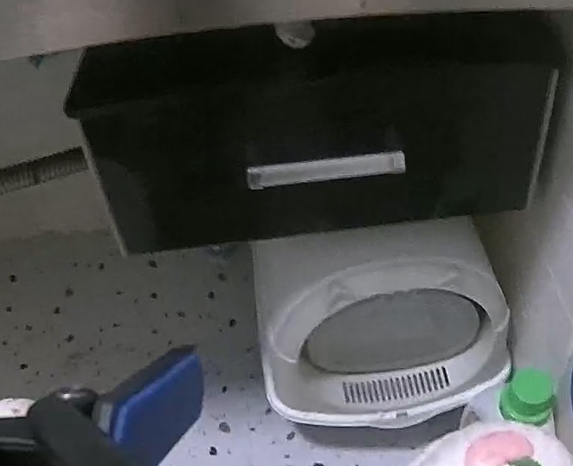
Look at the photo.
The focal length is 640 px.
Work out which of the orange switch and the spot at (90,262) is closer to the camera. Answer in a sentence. No orange switch in view, so I can't say.
